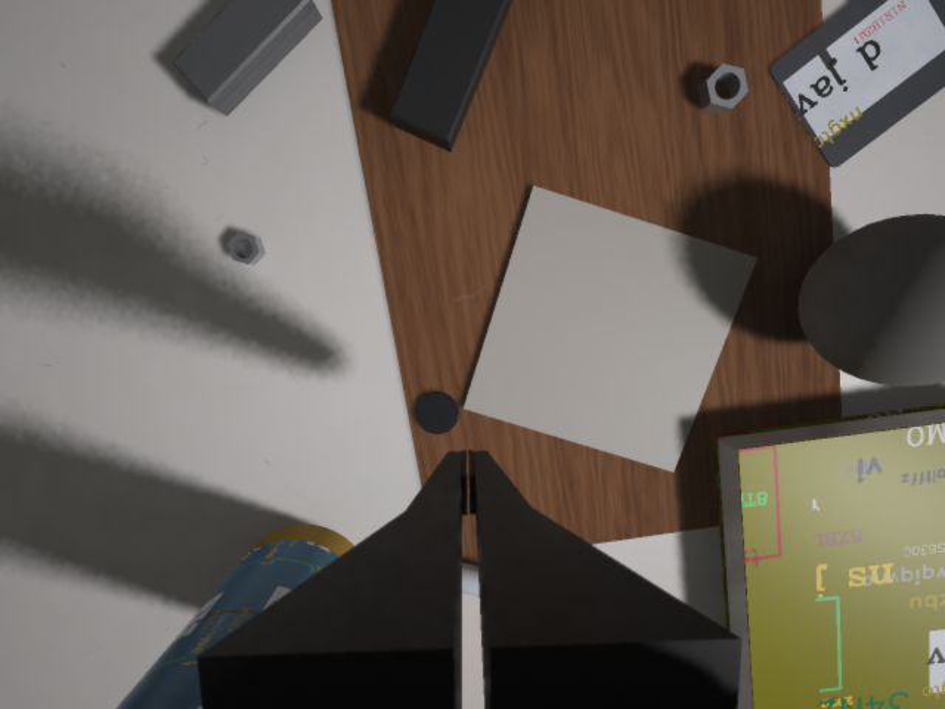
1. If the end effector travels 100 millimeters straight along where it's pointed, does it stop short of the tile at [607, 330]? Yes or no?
No.
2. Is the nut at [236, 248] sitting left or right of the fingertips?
Left, judging by the image.
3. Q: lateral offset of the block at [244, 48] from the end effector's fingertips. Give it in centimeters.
Something like 9.0 centimeters left.
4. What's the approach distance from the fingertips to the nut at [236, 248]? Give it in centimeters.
Close to 5.9 centimeters.
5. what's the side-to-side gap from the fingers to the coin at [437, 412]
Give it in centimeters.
Close to 1.4 centimeters left.
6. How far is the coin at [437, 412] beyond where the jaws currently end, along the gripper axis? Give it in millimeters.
Looks like 58 millimeters.
